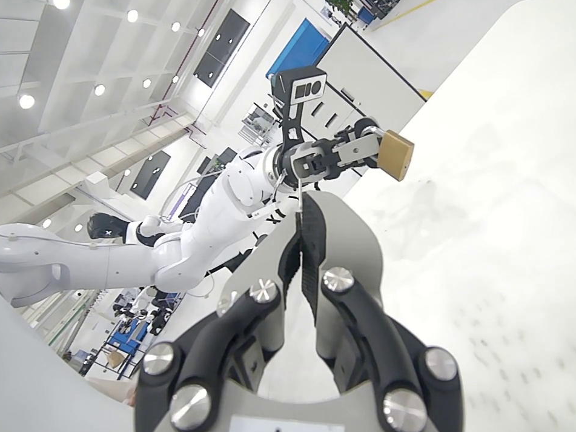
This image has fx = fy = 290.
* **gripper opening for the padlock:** 3.4 centimetres
